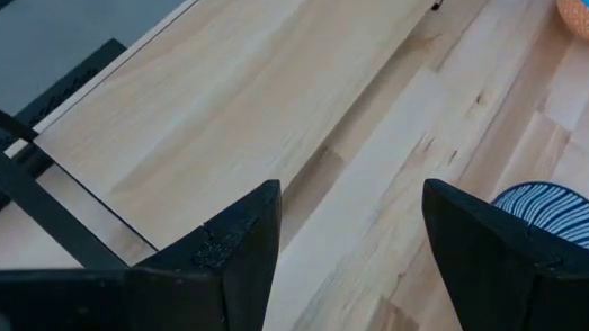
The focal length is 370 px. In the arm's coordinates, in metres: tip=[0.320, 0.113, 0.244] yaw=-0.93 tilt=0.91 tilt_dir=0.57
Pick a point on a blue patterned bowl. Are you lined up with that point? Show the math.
Blue patterned bowl: pixel (543, 203)
Where the gripper would land if lowered vertically: (310, 303)
Error right in the image ~ 0.199 m
Error up in the image ~ 0.073 m
Image right, in the arm's axes = (cos(yaw), sin(yaw)) = (cos(-0.93), sin(-0.93)) = (0.598, -0.802)
Image up, in the arm's axes = (-sin(yaw), cos(yaw)) = (0.802, 0.598)
Move = error right * image right + error up * image up = 0.199 * (0.598, -0.802) + 0.073 * (0.802, 0.598) = (0.178, -0.116) m
New position = tip + move = (0.320, 0.113) + (0.178, -0.116) = (0.498, -0.003) m
Length of the move = sqrt(0.178**2 + (-0.116)**2) = 0.212 m
Lined up (within 0.02 m)? 0.212 >= 0.02, so no
